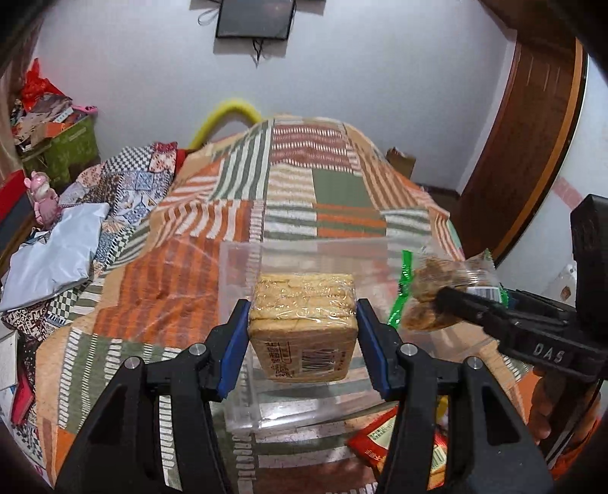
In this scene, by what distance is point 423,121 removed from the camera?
4.778ft

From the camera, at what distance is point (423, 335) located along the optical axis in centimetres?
23.3

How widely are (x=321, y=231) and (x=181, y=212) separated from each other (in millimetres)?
228

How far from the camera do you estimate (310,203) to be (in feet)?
1.272

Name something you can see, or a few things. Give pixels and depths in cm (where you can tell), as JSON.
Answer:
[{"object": "wooden door", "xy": [524, 144]}, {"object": "bedspread", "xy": [171, 289], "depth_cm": 24.3}, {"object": "clear plastic box", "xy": [243, 289]}, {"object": "grey bag", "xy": [53, 255]}]

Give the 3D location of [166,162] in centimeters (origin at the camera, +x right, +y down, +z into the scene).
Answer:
(-51.0, -30.5, 71.2)

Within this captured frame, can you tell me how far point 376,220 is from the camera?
375 millimetres

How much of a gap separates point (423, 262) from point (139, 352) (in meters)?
0.274

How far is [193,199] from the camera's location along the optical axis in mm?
376

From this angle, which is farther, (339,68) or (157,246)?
(339,68)

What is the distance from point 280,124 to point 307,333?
586 millimetres

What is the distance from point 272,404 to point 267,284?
13.0cm

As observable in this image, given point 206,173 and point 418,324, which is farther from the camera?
point 206,173

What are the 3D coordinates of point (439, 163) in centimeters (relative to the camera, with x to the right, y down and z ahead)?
(122.9, -74.4, 177.6)

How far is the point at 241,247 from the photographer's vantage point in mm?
215

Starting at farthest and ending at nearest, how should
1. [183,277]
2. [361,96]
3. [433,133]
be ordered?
[433,133] → [361,96] → [183,277]

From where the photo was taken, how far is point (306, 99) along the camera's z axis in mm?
1250

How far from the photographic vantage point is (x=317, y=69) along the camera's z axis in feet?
3.660
